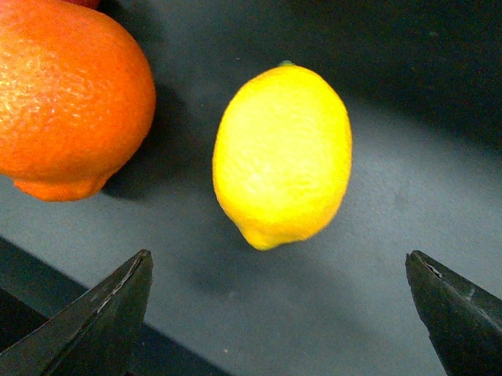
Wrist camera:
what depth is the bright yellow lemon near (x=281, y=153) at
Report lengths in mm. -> 109
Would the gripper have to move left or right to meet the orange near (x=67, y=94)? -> left
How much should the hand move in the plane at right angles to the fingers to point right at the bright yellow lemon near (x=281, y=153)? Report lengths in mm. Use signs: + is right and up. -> [+3, +27]
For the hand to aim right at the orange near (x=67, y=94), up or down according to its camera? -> up
